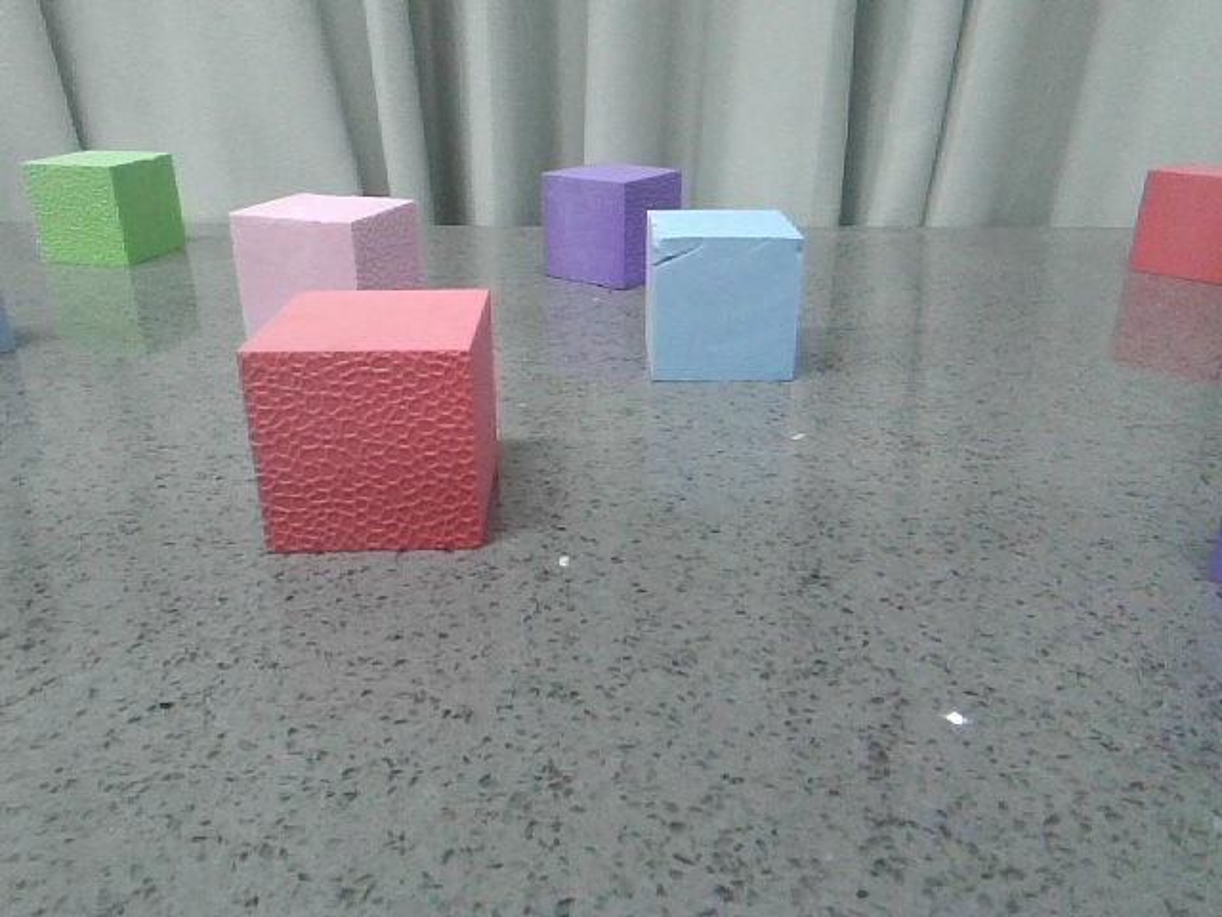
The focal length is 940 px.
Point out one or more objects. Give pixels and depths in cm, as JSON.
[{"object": "pink foam cube", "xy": [283, 245], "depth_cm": 41.4}, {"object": "green foam cube", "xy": [88, 207], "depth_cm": 56.0}, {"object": "grey curtain backdrop", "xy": [884, 113], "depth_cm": 68.6}, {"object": "red foam cube", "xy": [1167, 234], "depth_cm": 54.9}, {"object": "red textured foam cube", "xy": [367, 413], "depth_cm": 24.9}, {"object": "dark purple foam cube", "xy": [592, 216], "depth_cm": 52.3}]
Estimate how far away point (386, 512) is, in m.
0.260
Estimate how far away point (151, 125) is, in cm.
69.4
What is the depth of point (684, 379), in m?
0.391
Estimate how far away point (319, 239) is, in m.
0.407
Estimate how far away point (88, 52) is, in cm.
68.1
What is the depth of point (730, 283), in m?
0.374
